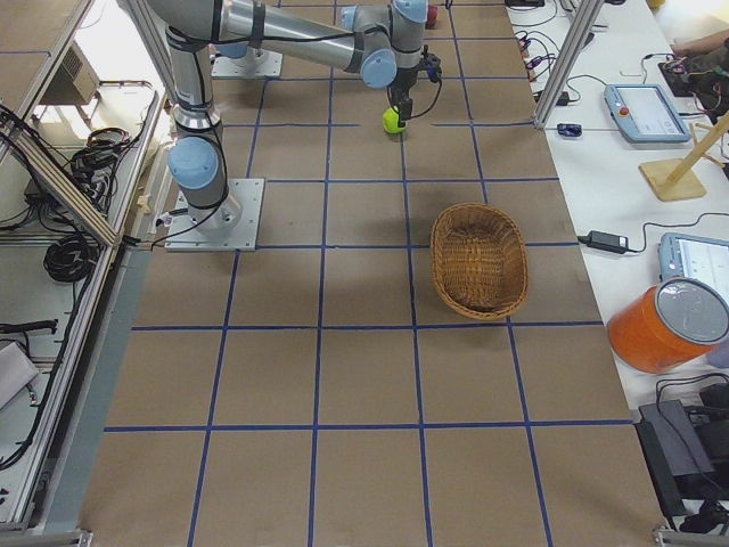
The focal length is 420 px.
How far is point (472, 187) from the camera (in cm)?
128.3
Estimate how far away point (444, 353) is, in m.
1.028
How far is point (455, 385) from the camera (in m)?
0.989
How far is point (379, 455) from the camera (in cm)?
91.7
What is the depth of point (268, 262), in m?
1.159
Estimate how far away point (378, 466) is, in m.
0.907
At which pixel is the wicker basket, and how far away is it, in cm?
(480, 256), 114.1 cm
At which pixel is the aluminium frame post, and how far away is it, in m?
(575, 37), 1.134 m
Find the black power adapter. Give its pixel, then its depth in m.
(594, 239), 1.257 m
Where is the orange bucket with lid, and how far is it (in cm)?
(666, 325), 92.0 cm
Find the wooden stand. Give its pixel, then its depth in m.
(674, 179), 1.363 m
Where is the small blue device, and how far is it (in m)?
(567, 130), 1.491 m
